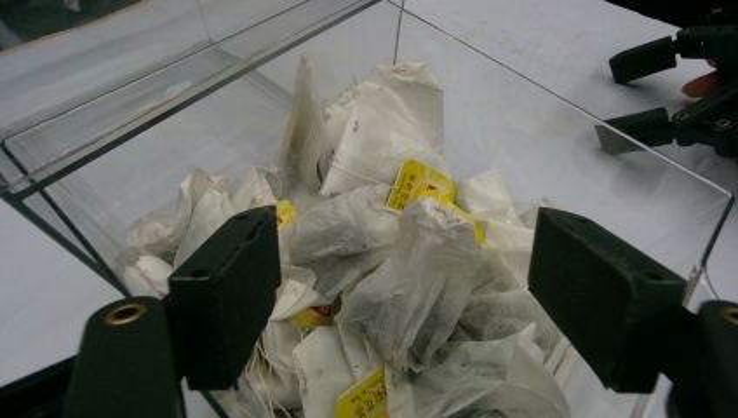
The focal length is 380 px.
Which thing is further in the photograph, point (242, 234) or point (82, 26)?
point (82, 26)

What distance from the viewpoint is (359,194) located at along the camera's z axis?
0.140m

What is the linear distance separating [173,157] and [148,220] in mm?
99

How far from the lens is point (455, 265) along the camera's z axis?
0.367ft

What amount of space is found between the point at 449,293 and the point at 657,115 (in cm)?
20.5

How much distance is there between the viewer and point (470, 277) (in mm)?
114

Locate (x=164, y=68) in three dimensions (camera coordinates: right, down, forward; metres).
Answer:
(-0.154, -0.106, 0.282)

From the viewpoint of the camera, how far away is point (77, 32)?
0.965ft

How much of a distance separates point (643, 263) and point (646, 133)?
216 millimetres

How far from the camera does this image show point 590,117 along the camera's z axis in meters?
0.281

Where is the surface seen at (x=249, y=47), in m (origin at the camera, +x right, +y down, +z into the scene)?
(-0.096, -0.130, 0.303)

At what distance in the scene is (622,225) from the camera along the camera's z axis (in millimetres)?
227

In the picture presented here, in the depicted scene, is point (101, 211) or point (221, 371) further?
point (101, 211)

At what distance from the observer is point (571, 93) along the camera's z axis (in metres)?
0.299

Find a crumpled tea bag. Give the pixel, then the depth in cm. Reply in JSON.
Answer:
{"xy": [418, 262], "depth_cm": 11.3}

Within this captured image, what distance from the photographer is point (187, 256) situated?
0.476ft

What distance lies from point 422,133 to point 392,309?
8.8 cm

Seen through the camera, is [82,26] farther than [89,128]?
Yes
